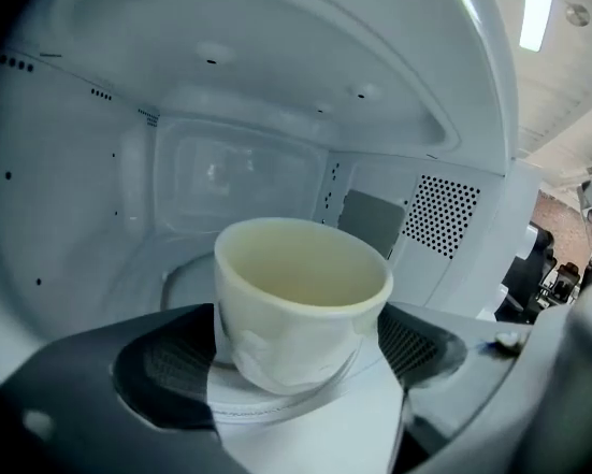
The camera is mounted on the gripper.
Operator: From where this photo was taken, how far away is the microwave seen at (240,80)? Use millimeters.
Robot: about 116 millimeters
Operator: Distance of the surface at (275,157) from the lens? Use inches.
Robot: about 9.7 inches
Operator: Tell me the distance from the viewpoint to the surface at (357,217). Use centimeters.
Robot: about 21.4 centimeters
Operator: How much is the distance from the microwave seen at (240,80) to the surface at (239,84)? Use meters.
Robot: about 0.010 meters
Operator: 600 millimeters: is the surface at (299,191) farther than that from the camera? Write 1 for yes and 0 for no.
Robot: 0
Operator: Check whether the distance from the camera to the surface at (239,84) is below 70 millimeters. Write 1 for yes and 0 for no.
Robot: 0
